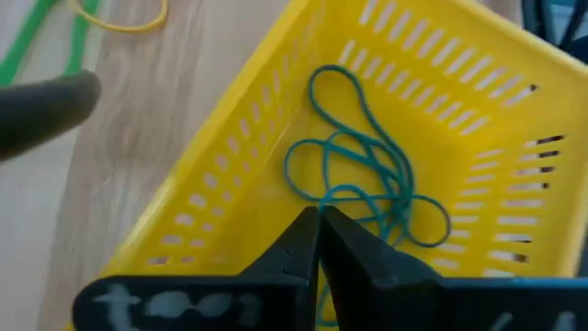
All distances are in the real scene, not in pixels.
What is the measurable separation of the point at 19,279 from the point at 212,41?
136 mm

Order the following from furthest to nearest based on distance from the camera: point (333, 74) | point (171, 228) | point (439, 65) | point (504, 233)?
point (333, 74)
point (439, 65)
point (504, 233)
point (171, 228)

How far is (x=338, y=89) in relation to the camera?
0.16 meters

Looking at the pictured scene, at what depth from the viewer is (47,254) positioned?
124mm

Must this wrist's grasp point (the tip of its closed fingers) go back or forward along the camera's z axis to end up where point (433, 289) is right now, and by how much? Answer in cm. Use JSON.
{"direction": "back", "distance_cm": 7.1}

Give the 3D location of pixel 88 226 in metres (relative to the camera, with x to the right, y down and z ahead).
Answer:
(-0.090, 0.025, 0.128)

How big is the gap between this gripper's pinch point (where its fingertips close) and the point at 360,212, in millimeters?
46

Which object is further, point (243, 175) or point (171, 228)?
point (243, 175)

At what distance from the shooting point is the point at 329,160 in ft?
0.50

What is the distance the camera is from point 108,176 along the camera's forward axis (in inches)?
5.27

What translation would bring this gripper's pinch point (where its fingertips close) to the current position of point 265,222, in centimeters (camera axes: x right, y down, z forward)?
(-2.5, 0.6, 3.3)

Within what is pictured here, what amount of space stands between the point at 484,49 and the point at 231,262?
0.473 feet

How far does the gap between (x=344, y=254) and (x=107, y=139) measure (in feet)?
0.40

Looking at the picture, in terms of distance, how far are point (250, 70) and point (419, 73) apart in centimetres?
9.5

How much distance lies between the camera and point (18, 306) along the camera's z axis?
11.9 centimetres

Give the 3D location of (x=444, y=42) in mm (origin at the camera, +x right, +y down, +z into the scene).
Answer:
(65, -56, 130)

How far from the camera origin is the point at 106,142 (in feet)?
0.45

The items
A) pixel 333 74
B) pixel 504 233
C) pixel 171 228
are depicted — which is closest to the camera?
pixel 171 228

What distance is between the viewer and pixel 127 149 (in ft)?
0.45

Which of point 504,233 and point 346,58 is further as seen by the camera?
point 346,58

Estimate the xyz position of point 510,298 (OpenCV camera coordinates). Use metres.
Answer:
(0.026, 0.016, 0.036)

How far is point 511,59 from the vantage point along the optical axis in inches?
4.77

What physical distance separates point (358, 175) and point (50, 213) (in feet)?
0.47

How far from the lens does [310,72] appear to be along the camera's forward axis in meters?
0.16

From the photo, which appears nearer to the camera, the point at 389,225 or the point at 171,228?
the point at 171,228

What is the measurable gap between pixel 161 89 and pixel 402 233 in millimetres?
139

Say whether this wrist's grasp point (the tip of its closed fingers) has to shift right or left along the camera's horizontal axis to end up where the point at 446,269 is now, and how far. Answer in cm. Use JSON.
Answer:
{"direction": "right", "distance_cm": 5.9}
